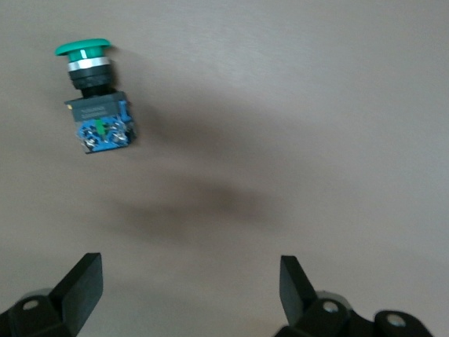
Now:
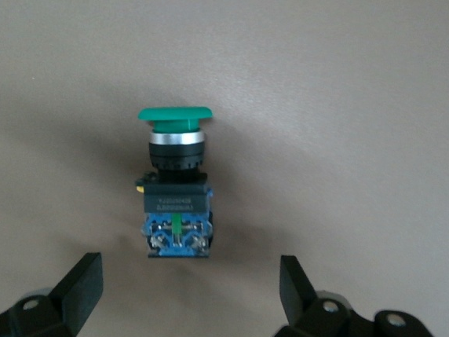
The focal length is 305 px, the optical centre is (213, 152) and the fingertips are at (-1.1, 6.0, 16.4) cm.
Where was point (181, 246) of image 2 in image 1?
[107, 142]
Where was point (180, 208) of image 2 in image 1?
[98, 114]
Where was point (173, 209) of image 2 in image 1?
[94, 115]
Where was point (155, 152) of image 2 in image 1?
[73, 76]
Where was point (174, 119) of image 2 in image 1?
[79, 48]
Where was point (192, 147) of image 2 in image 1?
[98, 68]
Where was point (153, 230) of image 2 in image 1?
[85, 134]
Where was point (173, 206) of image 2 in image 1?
[93, 113]
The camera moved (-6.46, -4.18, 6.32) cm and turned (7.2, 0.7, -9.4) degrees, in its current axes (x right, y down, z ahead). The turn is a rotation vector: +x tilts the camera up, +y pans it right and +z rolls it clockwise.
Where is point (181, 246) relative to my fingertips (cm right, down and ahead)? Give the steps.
Same point in image 1: (107, 142)
Lens distortion: small
Without the rotation = (107, 142) rotated by (-7.2, -0.7, 9.4) degrees = (103, 163)
Parallax in y = 163 − 246 = -83 px
Pixels from centre = 163 − 152 = 11 px
Depth = (focal length × move down − pixels from centre × move ahead) / parallax = (305 × (-4.18) − 11 × 6.32) / (-83) = (-1274.9 − 69.52) / (-83) = -1344.42 / (-83) = 16.2 cm
Right of the camera = (x − centre x) × depth / focal length = (181 − 213) × 16.2 / 305 = -1.7 cm
Down from the camera = (y − centre y) × depth / focal length = (246 − 152) × 16.2 / 305 = 5.0 cm
Offset = (right, down, depth) − fingertips = (-1.7, 5.0, 16.2) − (-1.1, 6.0, 16.4) = (-0.6, -1.0, -0.2) cm
Would closing now pinch that exact spot? maybe
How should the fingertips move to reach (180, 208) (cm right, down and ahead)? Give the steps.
Same point in image 1: (98, 114)
Lens distortion: small
Without the rotation = (98, 114) rotated by (-7.2, -0.7, 9.4) degrees = (100, 134)
Parallax in x = 100 − 180 = -80 px
Pixels from centre = 100 − 213 = -113 px
Depth = (focal length × move right − pixels from centre × move ahead) / parallax = (305 × (-6.46) − (-113) × 6.32) / (-80) = (-1970.3 − (-714.16)) / (-80) = -1256.14 / (-80) = 15.7 cm
Right of the camera = (x − centre x) × depth / focal length = (180 − 213) × 15.7 / 305 = -1.7 cm
Down from the camera = (y − centre y) × depth / focal length = (208 − 152) × 15.7 / 305 = 2.9 cm
Offset = (right, down, depth) − fingertips = (-1.7, 2.9, 15.7) − (-1.1, 6.0, 16.4) = (-0.6, -3.1, -0.7) cm
Would closing now pinch that exact spot? no
